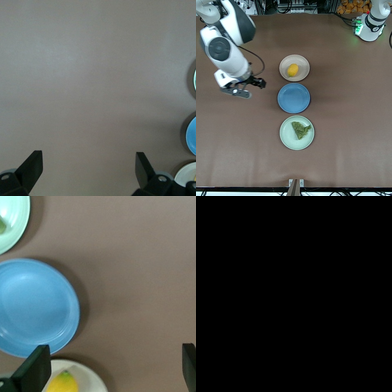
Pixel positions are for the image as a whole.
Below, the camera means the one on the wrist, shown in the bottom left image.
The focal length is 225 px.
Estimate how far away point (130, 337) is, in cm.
45.8
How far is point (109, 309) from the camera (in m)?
0.45
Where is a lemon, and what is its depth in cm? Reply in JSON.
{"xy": [61, 389], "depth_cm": 43.2}
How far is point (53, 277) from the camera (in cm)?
41.2
